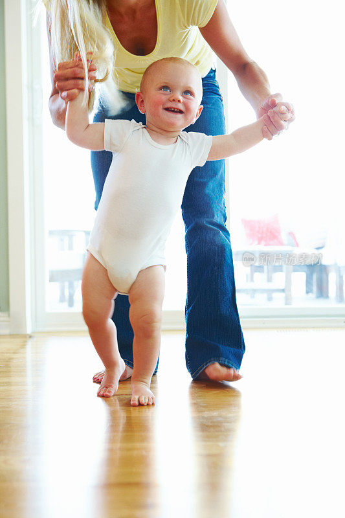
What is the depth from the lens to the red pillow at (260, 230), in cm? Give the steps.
Opposite edges: (243, 230), (281, 230)
Real span across the view ≈ 17.6 cm
Span in the image = 281 - 243 = 38 px
Focal length ≈ 510 px
Distance from the camera = focal length · real span / span in the image = 510 · 17.6 / 38 = 236.2 cm
